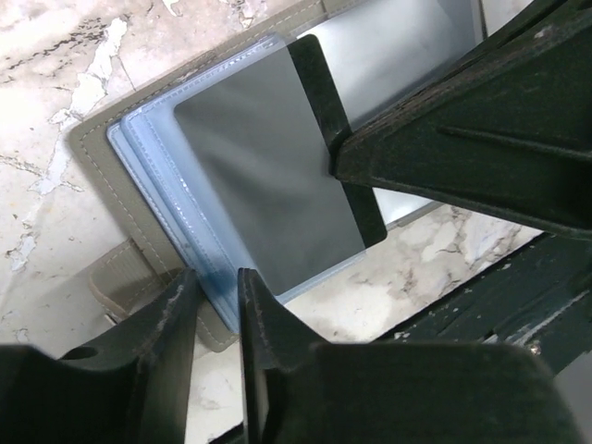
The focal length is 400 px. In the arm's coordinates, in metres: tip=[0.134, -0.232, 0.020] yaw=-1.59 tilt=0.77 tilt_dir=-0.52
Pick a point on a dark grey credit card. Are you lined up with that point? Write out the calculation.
Dark grey credit card: pixel (259, 185)
Going straight down, the gripper lands at: (217, 276)
Error right in the picture ~ 0.015 m
Error up in the picture ~ 0.033 m
Picture right, in the arm's axes = (cos(yaw), sin(yaw)) = (cos(-1.59), sin(-1.59)) = (-0.019, -1.000)
Picture up, in the arm's axes = (-sin(yaw), cos(yaw)) = (1.000, -0.019)
Move = error right * picture right + error up * picture up = 0.015 * (-0.019, -1.000) + 0.033 * (1.000, -0.019) = (0.033, -0.016) m
New position = tip + move = (0.134, -0.232) + (0.033, -0.016) = (0.167, -0.248) m
Distance to move = sqrt(0.033**2 + (-0.016)**2) = 0.037 m
Lined up (within 0.02 m)? 0.037 >= 0.02, so no
